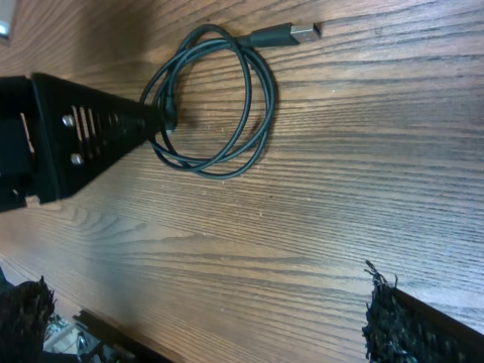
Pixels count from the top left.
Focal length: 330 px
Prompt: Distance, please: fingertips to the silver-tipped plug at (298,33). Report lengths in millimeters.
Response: 147 mm

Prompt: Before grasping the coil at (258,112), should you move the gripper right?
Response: yes

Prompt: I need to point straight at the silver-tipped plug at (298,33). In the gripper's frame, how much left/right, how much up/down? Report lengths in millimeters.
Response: 46 mm to the right; 70 mm up

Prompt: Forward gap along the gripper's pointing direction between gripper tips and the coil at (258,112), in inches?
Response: 5.8 in

